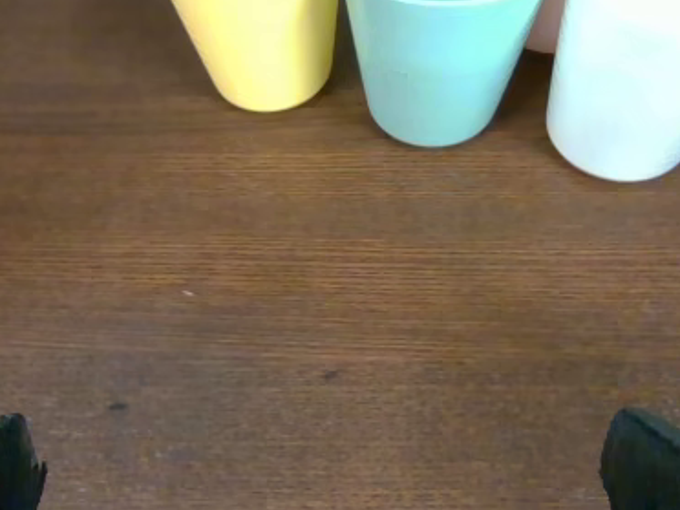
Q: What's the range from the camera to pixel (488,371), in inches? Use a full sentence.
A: Pixel (488,371) sits 8.3 in from the camera.
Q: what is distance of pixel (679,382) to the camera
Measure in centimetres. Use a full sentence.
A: Looking through the camera, pixel (679,382) is about 20.5 cm away.
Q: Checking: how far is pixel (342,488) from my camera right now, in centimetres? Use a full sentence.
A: The depth of pixel (342,488) is 19.5 cm.
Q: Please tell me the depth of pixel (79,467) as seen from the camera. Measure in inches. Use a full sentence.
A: The camera sees pixel (79,467) at a depth of 8.0 in.
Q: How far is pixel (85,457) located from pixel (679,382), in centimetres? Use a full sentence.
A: A straight line from pixel (85,457) to pixel (679,382) would be 20.6 cm long.
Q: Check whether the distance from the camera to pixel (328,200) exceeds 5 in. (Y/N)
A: Y.
